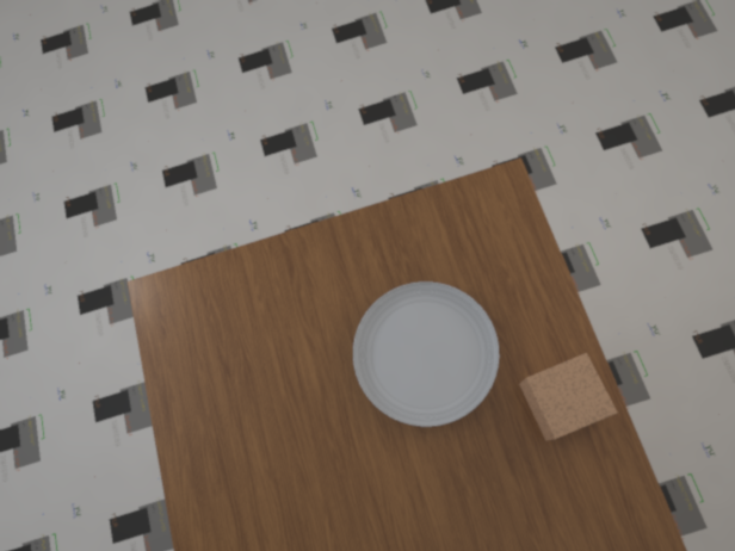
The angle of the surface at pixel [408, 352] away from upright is 90 degrees.
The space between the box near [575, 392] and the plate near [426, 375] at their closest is 4.7 centimeters.
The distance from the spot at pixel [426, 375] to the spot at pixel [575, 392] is 27.4 centimeters.
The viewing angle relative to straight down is 19 degrees.
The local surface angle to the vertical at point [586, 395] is 90 degrees.
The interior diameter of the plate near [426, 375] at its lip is 27.5 centimeters.
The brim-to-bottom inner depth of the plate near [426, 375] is 2.0 centimeters.
